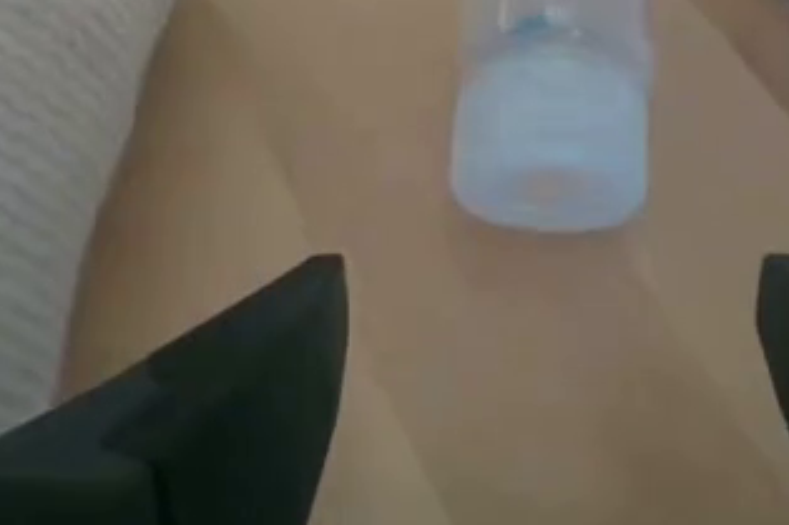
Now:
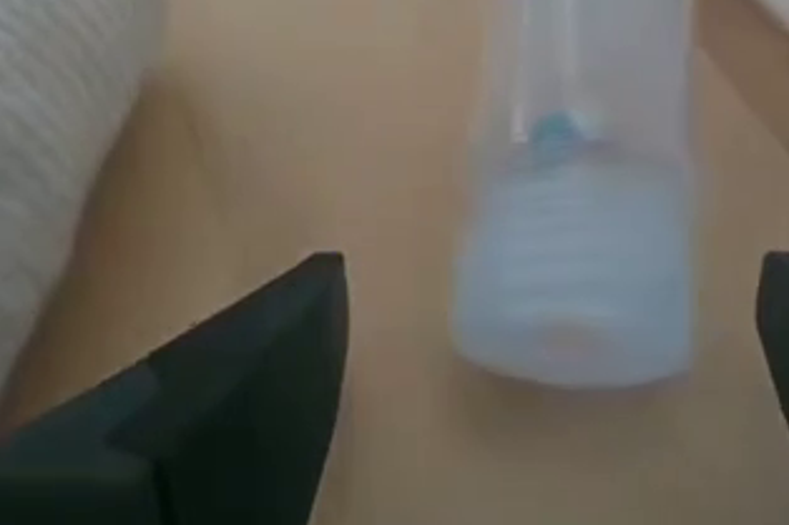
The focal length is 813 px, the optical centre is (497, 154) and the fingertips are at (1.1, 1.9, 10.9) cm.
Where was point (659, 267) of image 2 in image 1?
[620, 132]
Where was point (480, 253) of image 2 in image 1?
[475, 121]
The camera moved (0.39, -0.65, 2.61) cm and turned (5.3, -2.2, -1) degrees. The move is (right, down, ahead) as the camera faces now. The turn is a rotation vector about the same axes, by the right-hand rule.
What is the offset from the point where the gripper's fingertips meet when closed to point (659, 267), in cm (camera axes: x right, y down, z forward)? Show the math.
Match in image 1: (620, 132)
Lens distortion: small
Without the rotation = (620, 132) rotated by (-5.3, 2.2, 1) degrees = (652, 210)
Parallax in y = 210 - 267 = -57 px
Pixels from centre = 210 - 154 = 56 px
Depth = (focal length × move down - pixels from centre × move ahead) / parallax = (813 × (-0.65) - 56 × 2.61) / (-57) = (-528.45 - 146.16) / (-57) = -674.61 / (-57) = 11.8 cm
Right of the camera = (x - centre x) × depth / focal length = (659 - 497) × 11.8 / 813 = 2.4 cm
Down from the camera = (y - centre y) × depth / focal length = (267 - 154) × 11.8 / 813 = 1.6 cm
From the fingertips = (right, down, depth) - fingertips = (2.4, 1.6, 11.8) - (1.1, 1.9, 10.9) = (1.3, -0.3, 0.9) cm
Between the fingers? maybe
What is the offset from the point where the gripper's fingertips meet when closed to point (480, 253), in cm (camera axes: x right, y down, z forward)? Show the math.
Match in image 1: (475, 121)
Lens distortion: small
Without the rotation = (475, 121) rotated by (-5.3, 2.2, 1) degrees = (506, 196)
Parallax in y = 196 - 253 = -57 px
Pixels from centre = 196 - 154 = 42 px
Depth = (focal length × move down - pixels from centre × move ahead) / parallax = (813 × (-0.65) - 42 × 2.61) / (-57) = (-528.45 - 109.62) / (-57) = -638.07 / (-57) = 11.2 cm
Right of the camera = (x - centre x) × depth / focal length = (480 - 497) × 11.2 / 813 = -0.2 cm
Down from the camera = (y - centre y) × depth / focal length = (253 - 154) × 11.2 / 813 = 1.4 cm
From the fingertips = (right, down, depth) - fingertips = (-0.2, 1.4, 11.2) - (1.1, 1.9, 10.9) = (-1.3, -0.5, 0.3) cm
Between the fingers? yes
